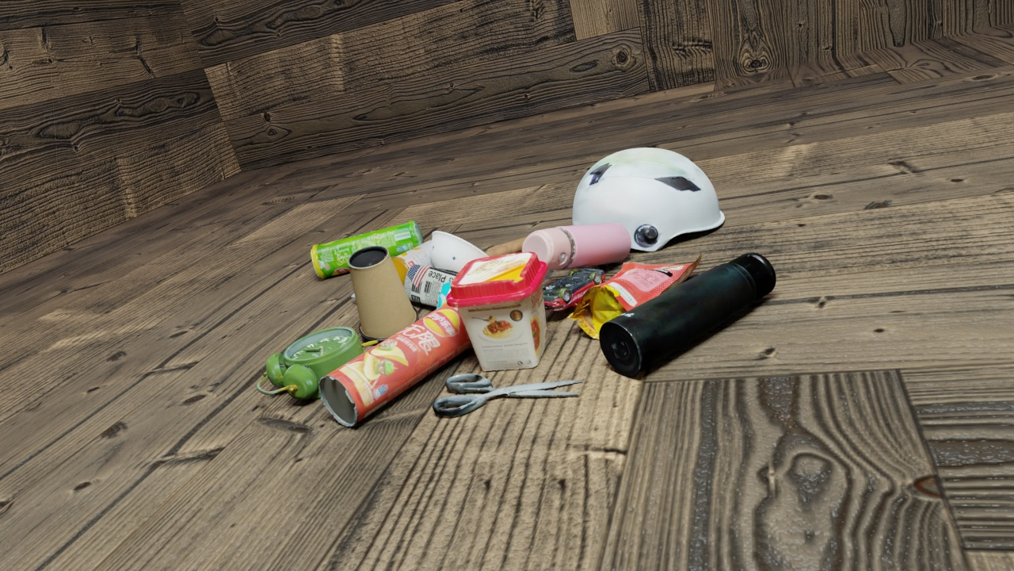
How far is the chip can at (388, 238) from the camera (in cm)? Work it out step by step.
Opposite edges: (311, 263), (422, 236)
Physical span across the view: about 23.1 cm
Span in the image = sqrt((422 - 311)^2 + (263 - 236)^2) = 114 px
Focal length: about 730 px
Distance = focal length * physical span / span in the image = 730 * 23.1 / 114 = 147.9 cm
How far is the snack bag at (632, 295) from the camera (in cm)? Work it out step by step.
Opposite edges: (584, 332), (699, 255)
Physical span across the view: about 18.8 cm
Span in the image = sqrt((699 - 584)^2 + (332 - 255)^2) = 138 px
Distance = focal length * physical span / span in the image = 730 * 18.8 / 138 = 99.4 cm
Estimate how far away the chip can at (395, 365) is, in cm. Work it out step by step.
Opposite edges: (327, 409), (462, 319)
Physical span across the view: about 20.6 cm
Span in the image = sqrt((462 - 327)^2 + (409 - 319)^2) = 162 px
Distance = focal length * physical span / span in the image = 730 * 20.6 / 162 = 92.8 cm
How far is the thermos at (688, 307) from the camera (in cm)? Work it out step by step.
Opposite edges: (605, 358), (773, 268)
Physical span across the view: about 23.0 cm
Span in the image = sqrt((773 - 605)^2 + (358 - 268)^2) = 191 px
Distance = focal length * physical span / span in the image = 730 * 23.0 / 191 = 87.9 cm
